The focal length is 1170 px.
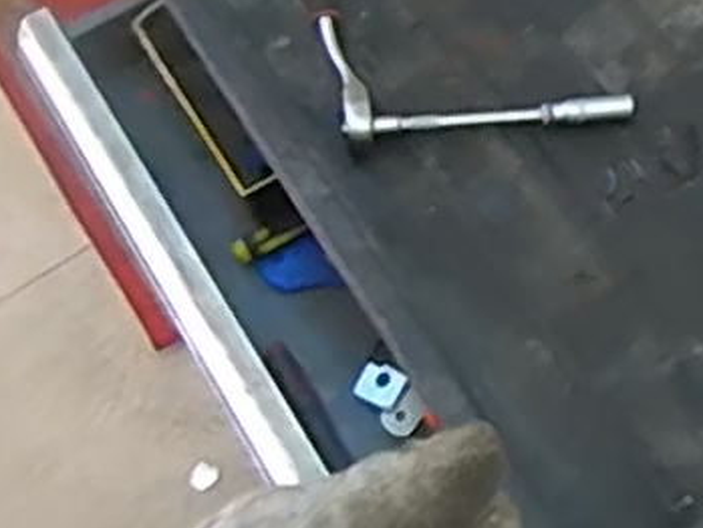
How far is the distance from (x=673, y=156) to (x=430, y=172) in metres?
0.135

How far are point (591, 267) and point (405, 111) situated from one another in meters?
0.132

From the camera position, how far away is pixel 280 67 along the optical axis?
26.43 inches

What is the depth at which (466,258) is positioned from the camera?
2.012 ft

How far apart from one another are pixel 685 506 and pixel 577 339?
0.097 meters

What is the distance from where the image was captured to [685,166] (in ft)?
2.044

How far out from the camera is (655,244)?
0.611 m

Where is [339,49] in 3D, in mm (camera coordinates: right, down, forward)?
(-6, -120, 652)

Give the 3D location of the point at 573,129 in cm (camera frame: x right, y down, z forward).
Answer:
(12.2, -7.3, 63.2)

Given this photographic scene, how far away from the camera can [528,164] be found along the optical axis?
2.074 feet

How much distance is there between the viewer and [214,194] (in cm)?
72.8

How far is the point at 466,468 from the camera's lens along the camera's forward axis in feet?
0.992

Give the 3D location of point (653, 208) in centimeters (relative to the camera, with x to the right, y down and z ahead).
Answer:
(16.4, -2.9, 61.8)

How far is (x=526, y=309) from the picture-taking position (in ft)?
1.974

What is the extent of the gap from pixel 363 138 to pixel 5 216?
1.137m

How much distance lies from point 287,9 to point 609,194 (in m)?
0.218

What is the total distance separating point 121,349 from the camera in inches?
62.12
